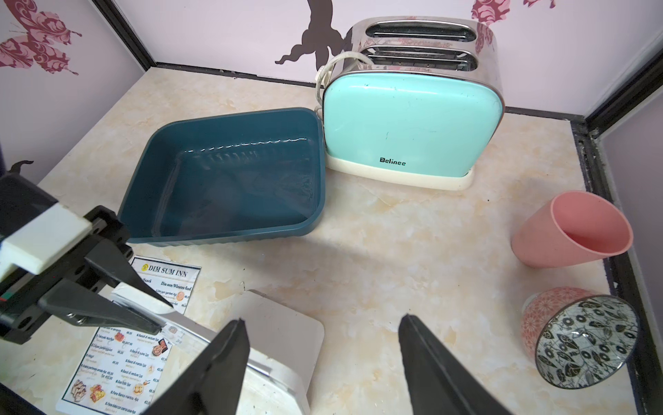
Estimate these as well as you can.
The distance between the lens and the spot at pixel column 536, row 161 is 44.7 centimetres.
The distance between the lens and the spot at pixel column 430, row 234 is 40.1 centimetres.
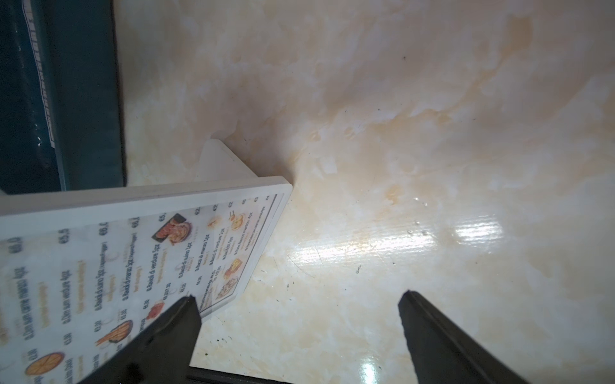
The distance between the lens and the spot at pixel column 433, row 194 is 16.6 centimetres.
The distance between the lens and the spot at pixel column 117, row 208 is 9.9 centimetres.
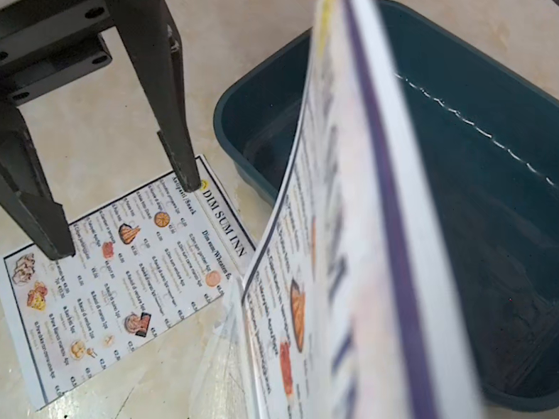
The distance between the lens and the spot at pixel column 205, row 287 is 43.1 centimetres.
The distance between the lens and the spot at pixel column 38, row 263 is 45.2 centimetres.
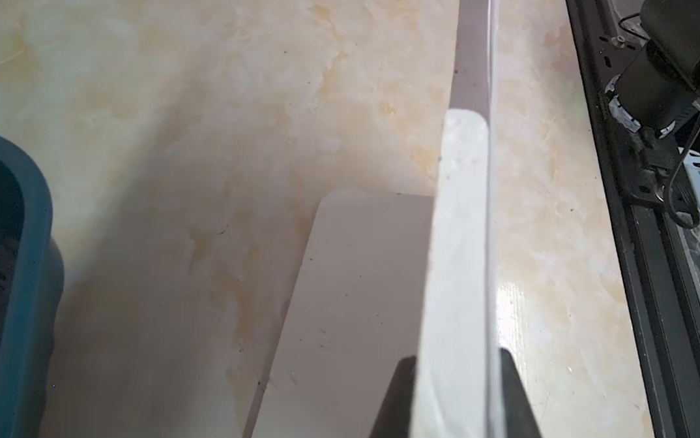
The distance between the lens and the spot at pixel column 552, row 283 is 29.7 centimetres.
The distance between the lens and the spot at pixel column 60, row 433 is 24.2 centimetres.
